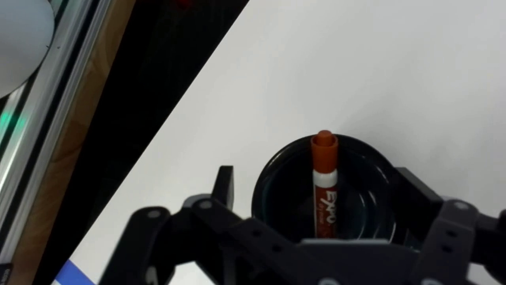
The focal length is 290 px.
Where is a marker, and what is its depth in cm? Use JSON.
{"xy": [324, 141], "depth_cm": 18.8}
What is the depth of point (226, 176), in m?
0.14
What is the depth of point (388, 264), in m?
0.09
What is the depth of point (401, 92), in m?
0.30
